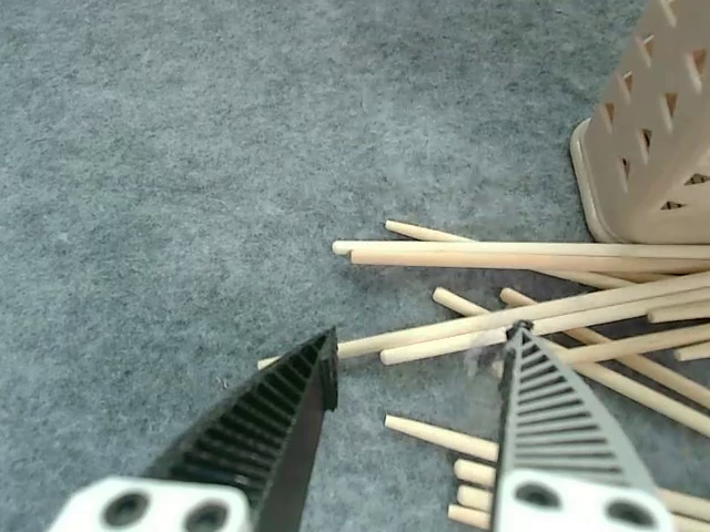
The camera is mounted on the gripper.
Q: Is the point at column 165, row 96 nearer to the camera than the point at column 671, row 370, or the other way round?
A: point at column 671, row 370
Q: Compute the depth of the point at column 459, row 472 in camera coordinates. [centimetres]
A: 16.1
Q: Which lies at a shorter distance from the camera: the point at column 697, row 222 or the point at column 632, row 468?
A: point at column 632, row 468
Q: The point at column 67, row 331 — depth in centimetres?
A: 19.6
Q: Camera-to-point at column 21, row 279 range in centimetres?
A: 20.8
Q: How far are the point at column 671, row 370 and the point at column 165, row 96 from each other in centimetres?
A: 24.9
